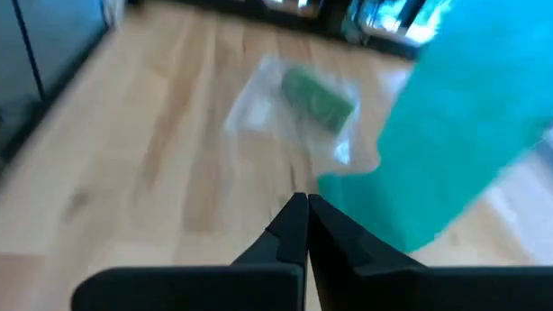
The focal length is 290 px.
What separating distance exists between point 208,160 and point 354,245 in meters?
0.25

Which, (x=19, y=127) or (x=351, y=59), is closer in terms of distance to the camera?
(x=19, y=127)

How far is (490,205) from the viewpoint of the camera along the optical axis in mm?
369

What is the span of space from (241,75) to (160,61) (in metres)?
0.11

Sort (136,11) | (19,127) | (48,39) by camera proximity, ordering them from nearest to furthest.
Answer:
1. (19,127)
2. (48,39)
3. (136,11)

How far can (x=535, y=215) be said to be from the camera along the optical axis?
37.8 centimetres

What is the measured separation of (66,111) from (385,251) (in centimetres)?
33.7

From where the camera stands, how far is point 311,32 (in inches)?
22.71

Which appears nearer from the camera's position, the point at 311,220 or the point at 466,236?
the point at 311,220

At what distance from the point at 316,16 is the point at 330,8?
0.124 ft

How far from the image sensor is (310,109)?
1.316ft

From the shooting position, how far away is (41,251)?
0.675 feet

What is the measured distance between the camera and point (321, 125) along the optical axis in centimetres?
38.9

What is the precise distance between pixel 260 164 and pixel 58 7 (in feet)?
1.23

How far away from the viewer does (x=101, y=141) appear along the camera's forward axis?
0.28 meters

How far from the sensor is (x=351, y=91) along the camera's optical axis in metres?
0.47

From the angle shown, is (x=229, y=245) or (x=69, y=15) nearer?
(x=229, y=245)

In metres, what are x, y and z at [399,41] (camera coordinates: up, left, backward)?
(0.256, -0.275, -0.644)

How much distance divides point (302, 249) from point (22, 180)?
0.27 metres

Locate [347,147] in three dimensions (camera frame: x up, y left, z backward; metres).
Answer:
(0.010, -0.090, -0.372)

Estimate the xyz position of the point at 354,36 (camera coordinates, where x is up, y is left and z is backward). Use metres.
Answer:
(0.242, -0.158, -0.588)

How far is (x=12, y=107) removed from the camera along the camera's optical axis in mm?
259

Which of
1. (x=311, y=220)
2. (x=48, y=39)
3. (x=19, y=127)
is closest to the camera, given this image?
(x=311, y=220)
